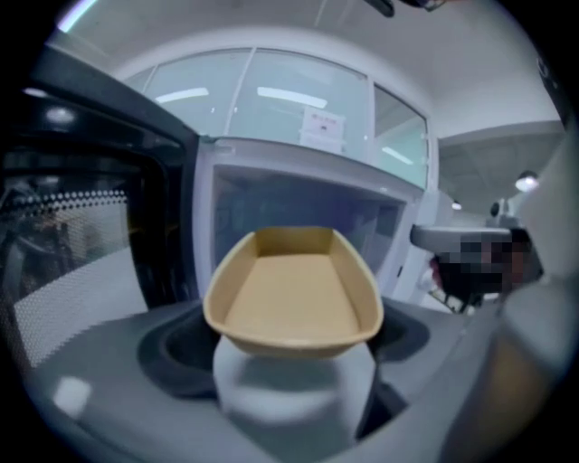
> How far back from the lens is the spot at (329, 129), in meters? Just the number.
0.836
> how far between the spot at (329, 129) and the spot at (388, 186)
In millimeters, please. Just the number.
973
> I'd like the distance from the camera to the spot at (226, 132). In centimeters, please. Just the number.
75.7
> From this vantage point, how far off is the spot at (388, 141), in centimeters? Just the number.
102.6
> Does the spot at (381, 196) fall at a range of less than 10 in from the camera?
yes
